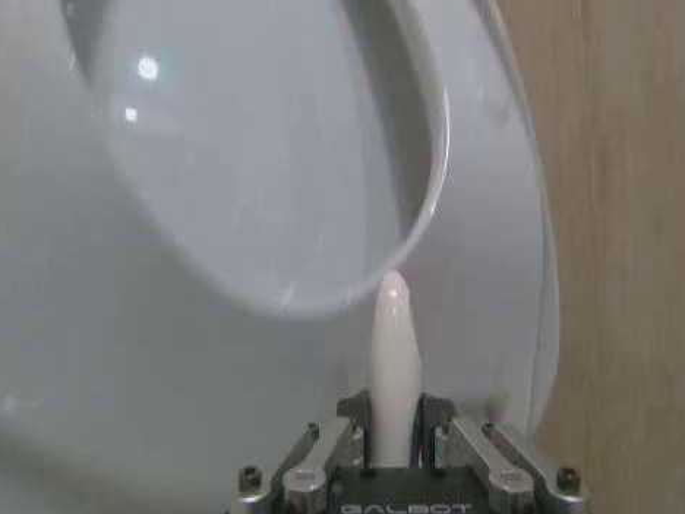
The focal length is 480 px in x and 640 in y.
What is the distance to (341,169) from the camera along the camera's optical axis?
1.051ft

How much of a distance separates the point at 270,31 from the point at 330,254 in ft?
0.395

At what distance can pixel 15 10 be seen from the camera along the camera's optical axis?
0.166m

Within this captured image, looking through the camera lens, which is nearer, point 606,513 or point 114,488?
point 114,488

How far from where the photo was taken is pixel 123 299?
0.190 m

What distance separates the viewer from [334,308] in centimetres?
23.2

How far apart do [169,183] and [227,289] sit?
0.072 m

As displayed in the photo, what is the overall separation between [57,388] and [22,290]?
0.101 ft

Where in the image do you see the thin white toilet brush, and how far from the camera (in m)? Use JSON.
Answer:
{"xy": [391, 359], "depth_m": 0.182}

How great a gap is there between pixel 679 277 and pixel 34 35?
2.043 ft

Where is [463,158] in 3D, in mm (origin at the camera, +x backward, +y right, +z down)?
(-289, 74, -45)

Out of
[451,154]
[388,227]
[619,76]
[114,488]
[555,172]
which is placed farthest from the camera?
[555,172]

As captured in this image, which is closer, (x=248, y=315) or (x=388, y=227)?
(x=248, y=315)

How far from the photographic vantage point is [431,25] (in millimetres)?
321

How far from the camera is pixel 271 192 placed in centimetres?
29.1

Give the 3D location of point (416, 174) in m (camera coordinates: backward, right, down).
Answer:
(-0.319, 0.049, -0.042)

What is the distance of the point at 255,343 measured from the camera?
21.6cm

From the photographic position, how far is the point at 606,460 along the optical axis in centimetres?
58.0
